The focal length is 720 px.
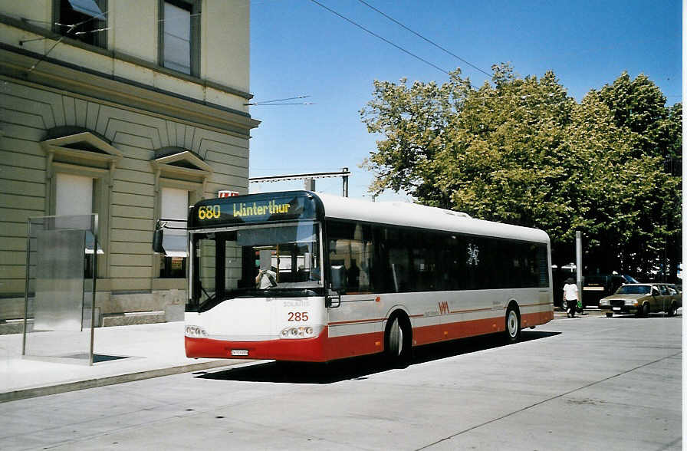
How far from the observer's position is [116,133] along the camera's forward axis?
20609mm

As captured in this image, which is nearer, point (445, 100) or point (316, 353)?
point (316, 353)

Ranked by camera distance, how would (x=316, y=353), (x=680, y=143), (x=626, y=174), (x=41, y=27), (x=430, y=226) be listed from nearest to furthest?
(x=680, y=143)
(x=316, y=353)
(x=430, y=226)
(x=41, y=27)
(x=626, y=174)

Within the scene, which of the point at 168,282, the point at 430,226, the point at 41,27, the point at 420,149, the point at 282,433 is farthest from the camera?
the point at 420,149

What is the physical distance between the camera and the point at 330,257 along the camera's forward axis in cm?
1125

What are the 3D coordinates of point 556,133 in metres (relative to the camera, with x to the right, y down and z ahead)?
(9.73, -4.19, 33.00)

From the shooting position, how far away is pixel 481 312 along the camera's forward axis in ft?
53.6

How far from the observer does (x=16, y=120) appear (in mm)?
17938

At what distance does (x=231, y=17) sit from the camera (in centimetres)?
2480

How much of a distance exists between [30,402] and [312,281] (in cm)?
422

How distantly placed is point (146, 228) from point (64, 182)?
9.61ft

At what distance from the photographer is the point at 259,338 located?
11.1m

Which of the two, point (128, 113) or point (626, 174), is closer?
point (128, 113)

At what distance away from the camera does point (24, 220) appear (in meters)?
17.9

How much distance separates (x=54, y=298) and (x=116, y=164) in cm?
865

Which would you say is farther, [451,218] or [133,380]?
[451,218]

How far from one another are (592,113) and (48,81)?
27869 mm

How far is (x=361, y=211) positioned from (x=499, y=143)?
22.8 metres

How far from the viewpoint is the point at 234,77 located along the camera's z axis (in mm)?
24797

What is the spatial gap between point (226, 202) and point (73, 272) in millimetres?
2984

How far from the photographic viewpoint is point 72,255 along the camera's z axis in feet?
40.9

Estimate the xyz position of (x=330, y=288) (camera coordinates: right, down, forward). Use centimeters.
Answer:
(-21, 98, 1113)

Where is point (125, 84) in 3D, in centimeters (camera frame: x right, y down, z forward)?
(-619, -399, 2048)
